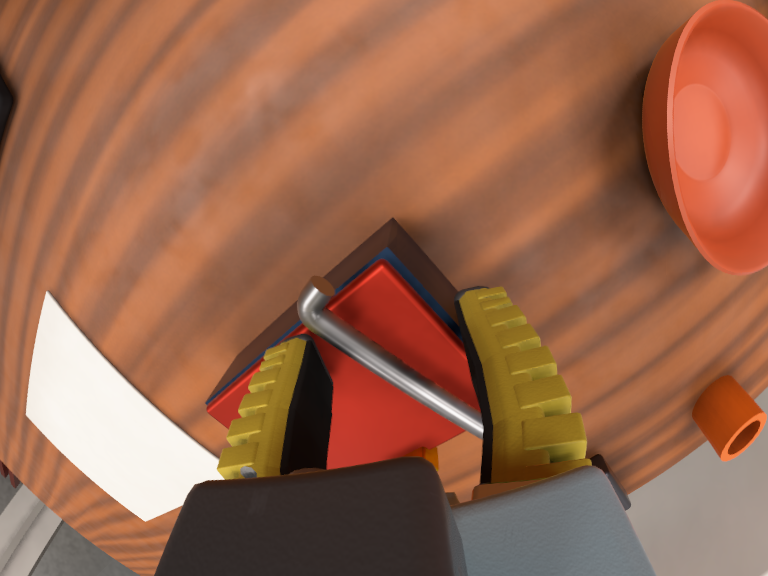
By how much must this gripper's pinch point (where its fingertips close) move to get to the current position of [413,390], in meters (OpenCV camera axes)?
(0.009, 0.014, -0.009)

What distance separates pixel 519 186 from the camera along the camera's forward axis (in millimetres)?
170

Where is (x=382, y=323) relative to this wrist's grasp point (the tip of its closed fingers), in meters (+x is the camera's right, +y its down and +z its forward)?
(-0.003, -0.010, 0.002)

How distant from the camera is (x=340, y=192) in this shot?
17.9 centimetres

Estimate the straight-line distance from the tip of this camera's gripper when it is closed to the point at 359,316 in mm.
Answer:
18

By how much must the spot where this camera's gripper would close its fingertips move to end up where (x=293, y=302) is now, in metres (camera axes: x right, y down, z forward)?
(-0.056, -0.016, 0.067)

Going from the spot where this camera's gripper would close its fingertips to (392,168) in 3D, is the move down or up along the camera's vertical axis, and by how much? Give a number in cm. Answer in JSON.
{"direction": "up", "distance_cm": 8.4}

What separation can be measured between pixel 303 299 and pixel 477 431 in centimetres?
8.9

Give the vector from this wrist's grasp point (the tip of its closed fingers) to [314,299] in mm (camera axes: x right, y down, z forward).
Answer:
(-26, -20, -23)

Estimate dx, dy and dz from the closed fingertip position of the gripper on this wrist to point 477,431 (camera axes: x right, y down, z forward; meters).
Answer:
(0.037, 0.036, -0.002)

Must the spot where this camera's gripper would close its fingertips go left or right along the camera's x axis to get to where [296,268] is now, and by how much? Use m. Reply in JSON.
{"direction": "left", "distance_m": 0.052}

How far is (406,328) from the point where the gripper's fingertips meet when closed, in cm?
1.1

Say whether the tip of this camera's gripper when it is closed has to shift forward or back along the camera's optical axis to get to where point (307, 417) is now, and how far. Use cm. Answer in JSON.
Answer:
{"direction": "back", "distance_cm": 3.3}

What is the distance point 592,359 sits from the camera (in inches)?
8.29

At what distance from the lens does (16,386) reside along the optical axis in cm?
30.1

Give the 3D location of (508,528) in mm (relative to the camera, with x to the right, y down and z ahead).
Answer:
(17, 33, 40)

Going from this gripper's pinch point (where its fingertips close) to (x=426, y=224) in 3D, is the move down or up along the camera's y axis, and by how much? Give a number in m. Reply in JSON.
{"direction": "up", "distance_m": 0.057}

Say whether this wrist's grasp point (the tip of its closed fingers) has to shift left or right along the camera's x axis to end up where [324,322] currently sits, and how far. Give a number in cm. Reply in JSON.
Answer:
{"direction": "left", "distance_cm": 2.3}
